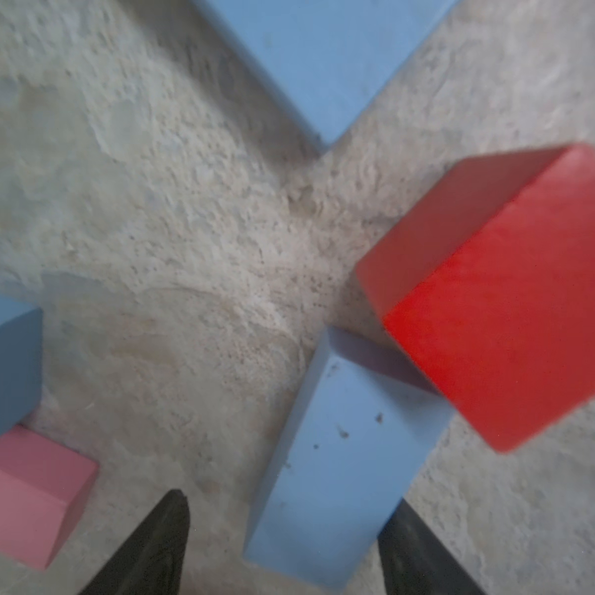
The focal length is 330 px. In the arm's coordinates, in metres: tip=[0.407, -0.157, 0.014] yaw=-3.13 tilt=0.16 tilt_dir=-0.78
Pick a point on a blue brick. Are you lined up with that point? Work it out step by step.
Blue brick: at (342, 453)
Where the gripper would land: (283, 499)
Offset right in the picture: about 0.013 m
Offset up in the picture: about 0.029 m
Picture right, in the arm's axes = (cos(yaw), sin(yaw)) = (cos(-3.13), sin(-3.13)) = (-1.000, -0.012)
Picture up, in the arm's axes = (-sin(yaw), cos(yaw)) = (0.012, -1.000)
Move = offset right * picture right + offset up * picture up = 0.013 * (-1.000, -0.012) + 0.029 * (0.012, -1.000) = (-0.013, -0.029) m
Goal = tip + move = (0.407, -0.157) + (-0.013, -0.029) = (0.394, -0.186) m
Length of the move = sqrt((-0.013)^2 + (-0.029)^2) = 0.032 m
Lined up (within 0.02 m)? 0.032 >= 0.02, so no
